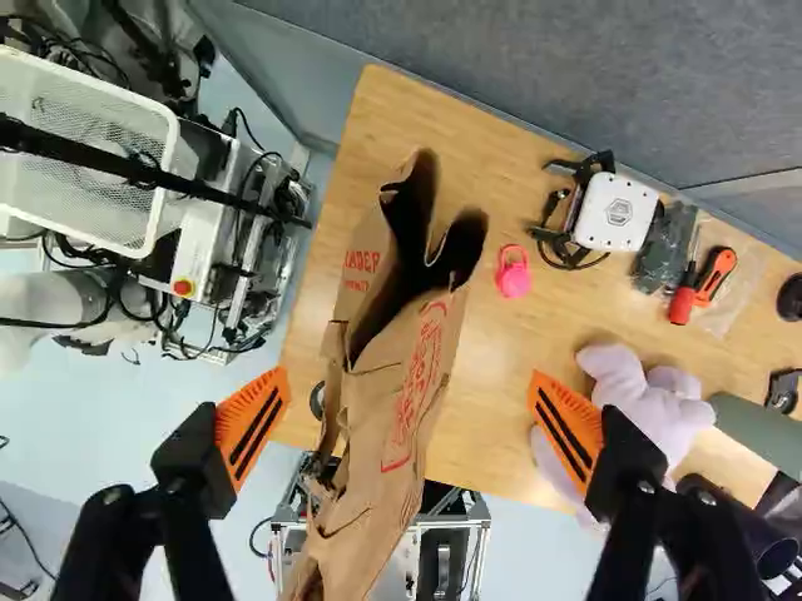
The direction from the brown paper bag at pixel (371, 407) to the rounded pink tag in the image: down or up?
up

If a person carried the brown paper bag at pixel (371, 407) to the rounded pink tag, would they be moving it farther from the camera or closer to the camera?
farther

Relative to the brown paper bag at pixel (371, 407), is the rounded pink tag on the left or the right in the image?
right

